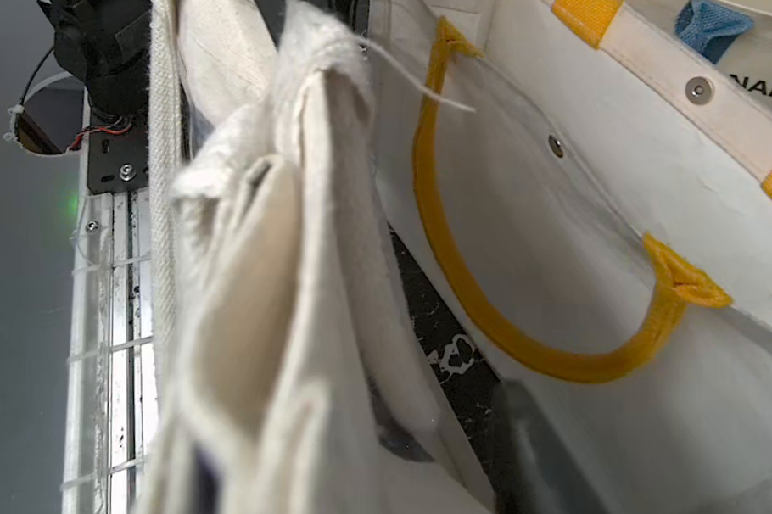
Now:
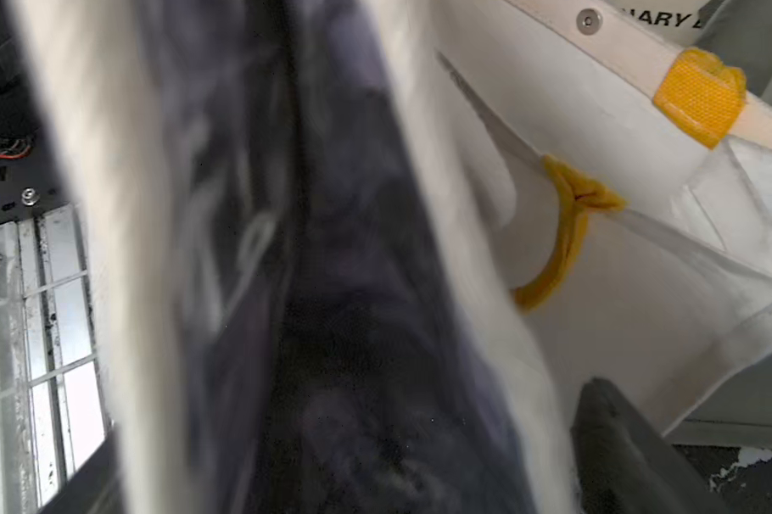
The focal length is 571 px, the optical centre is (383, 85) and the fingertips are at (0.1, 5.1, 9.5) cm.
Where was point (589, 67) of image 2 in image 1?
[693, 137]
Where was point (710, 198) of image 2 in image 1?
out of view
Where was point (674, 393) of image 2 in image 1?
[759, 499]
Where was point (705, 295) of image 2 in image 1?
out of view
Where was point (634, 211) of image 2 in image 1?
[738, 309]
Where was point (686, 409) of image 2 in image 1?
out of view
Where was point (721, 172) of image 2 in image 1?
out of view
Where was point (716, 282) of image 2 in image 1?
out of view
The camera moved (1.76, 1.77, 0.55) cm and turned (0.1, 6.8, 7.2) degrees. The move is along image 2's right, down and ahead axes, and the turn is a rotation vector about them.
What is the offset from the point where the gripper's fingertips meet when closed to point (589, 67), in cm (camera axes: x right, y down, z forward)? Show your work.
Same point in image 1: (693, 137)
Lens distortion: small, but non-square pixels can throw off triangulation
Depth by eye ≈ 32.7 cm
Right of the camera = (x − centre x) × depth / focal length = (589 − 383) × 32.7 / 571 = 11.8 cm
Down from the camera = (y − centre y) × depth / focal length = (67 − 85) × 32.7 / 571 = -1.0 cm
From the fingertips = (right, down, depth) − fingertips = (11.8, -1.0, 32.7) − (0.1, 5.1, 9.5) = (11.7, -6.1, 23.2) cm
Between the fingers? no
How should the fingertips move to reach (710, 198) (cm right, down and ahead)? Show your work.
Same point in image 1: out of view, so can't triangulate
Depth by eye ≈ 24.6 cm
Right of the camera ≈ 14.1 cm
Down from the camera ≈ 4.5 cm
From the fingertips = (right, down, depth) − fingertips = (14.1, 4.5, 24.6) − (0.1, 5.1, 9.5) = (14.0, -0.6, 15.1) cm
Between the fingers? no
